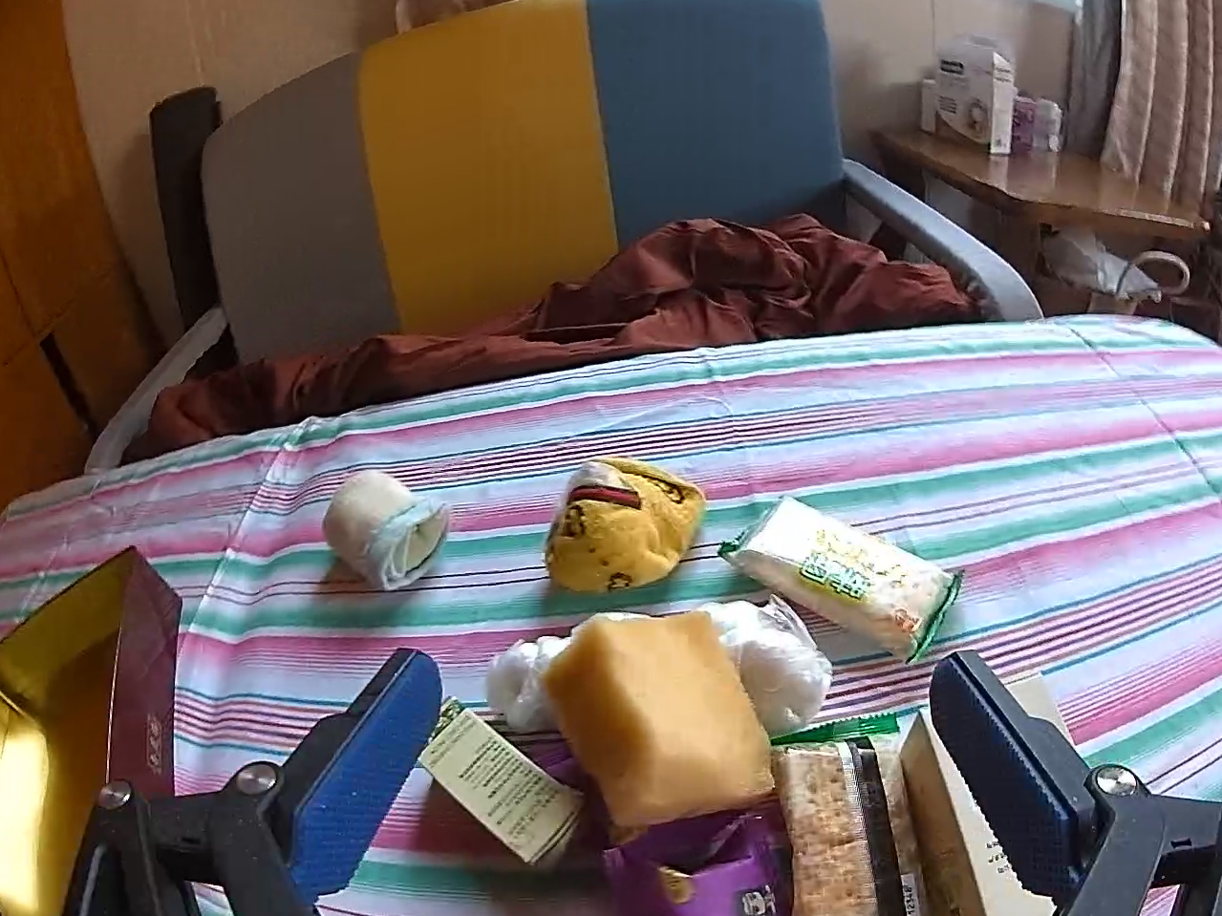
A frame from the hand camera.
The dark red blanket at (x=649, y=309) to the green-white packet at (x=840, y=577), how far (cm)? Roughly 34.7 centimeters.
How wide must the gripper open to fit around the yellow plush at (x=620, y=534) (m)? Around 0.065 meters across.
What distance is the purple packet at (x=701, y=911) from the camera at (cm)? Maybe 14.5 centimeters.
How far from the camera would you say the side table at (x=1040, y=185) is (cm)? Roughly 65.2 centimeters.
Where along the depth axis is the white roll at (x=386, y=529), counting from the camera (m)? Depth: 0.273 meters.
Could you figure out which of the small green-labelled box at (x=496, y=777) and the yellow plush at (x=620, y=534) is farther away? Looks like the yellow plush.
